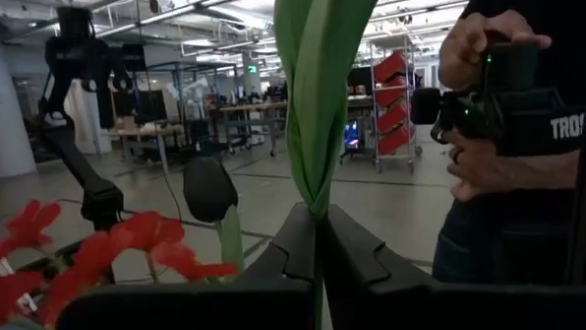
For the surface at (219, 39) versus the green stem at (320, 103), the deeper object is the surface at (219, 39).
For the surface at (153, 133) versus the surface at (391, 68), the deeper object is the surface at (153, 133).
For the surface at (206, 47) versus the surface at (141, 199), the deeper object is the surface at (206, 47).
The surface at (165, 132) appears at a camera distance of eighteen feet.
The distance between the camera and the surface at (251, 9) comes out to seventeen feet.
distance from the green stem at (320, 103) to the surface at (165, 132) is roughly nineteen feet
